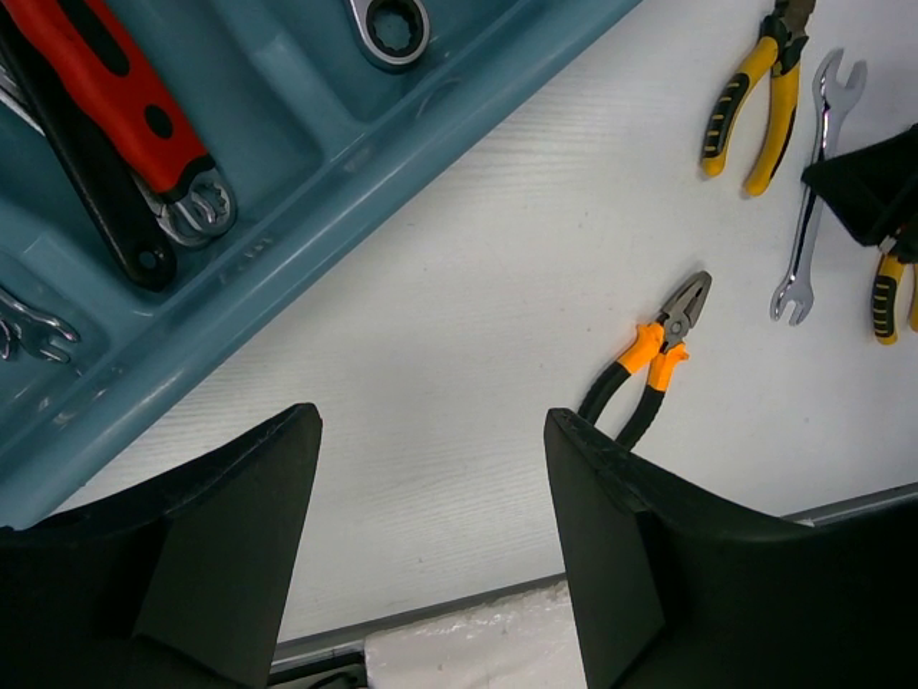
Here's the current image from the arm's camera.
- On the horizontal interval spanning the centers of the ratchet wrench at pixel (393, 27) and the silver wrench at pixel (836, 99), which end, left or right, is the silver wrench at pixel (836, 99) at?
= right
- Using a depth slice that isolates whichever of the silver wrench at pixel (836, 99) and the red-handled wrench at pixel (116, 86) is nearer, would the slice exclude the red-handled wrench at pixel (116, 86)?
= no
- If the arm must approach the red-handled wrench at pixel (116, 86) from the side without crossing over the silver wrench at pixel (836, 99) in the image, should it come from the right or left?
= left
